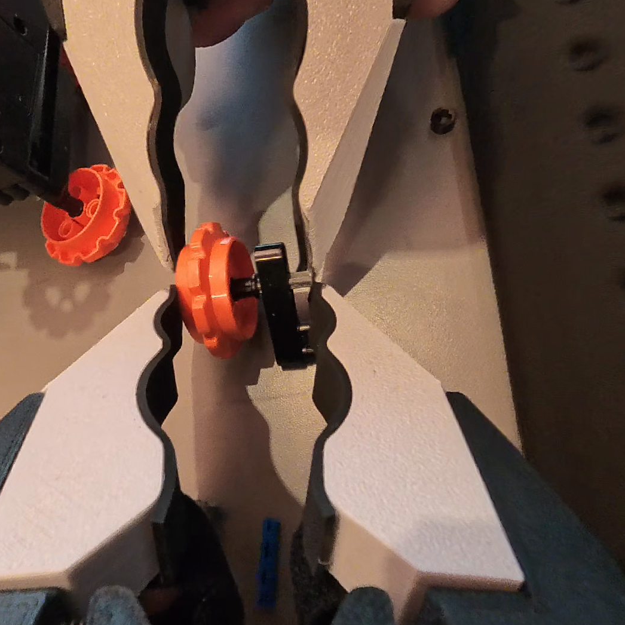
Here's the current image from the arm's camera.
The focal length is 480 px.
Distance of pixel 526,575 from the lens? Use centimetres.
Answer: 6.5 centimetres
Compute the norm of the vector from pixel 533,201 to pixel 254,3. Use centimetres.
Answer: 10.3 centimetres
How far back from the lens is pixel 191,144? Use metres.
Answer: 0.185 metres
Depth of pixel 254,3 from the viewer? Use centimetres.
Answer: 15.6 centimetres
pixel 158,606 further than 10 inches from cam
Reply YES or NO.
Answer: NO
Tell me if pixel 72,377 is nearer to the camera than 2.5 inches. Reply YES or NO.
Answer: NO
